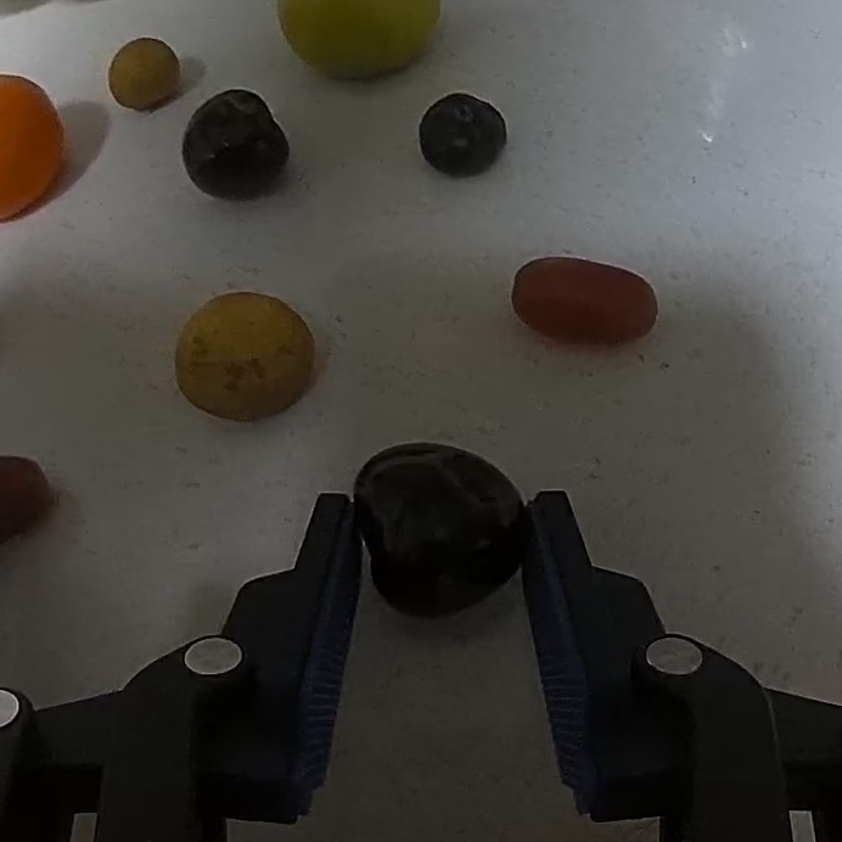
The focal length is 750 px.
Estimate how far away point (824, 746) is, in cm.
6.5
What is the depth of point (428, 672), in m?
0.120
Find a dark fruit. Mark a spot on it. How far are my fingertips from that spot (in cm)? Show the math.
Where the fingertips would meet: at (445, 517), depth ≈ 12.9 cm
Dark fruit: at (439, 529), depth ≈ 10.9 cm
Ahead = object depth - fingertip depth = 10.9 - 12.9 = -2.0 cm
Right of the fingertips ≈ -0.1 cm
Down from the fingertips ≈ -0.4 cm
Straight-line distance = √(ahead² + right² + down²) = √((-2.0)² + (-0.1)² + (-0.4)²) = 2.0 cm
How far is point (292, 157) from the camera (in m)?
0.198
